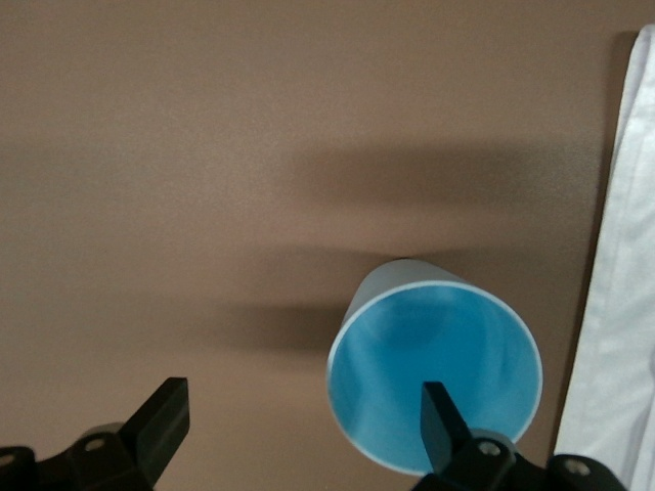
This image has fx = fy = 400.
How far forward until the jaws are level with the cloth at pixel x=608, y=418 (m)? 0.061 m
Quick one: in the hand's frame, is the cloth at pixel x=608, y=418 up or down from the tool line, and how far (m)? 0.041 m down
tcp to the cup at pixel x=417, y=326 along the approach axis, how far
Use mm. 62 mm
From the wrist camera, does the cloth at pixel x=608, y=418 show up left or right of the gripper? right
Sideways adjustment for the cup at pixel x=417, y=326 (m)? 0.059 m right
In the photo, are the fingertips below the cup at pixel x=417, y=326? yes
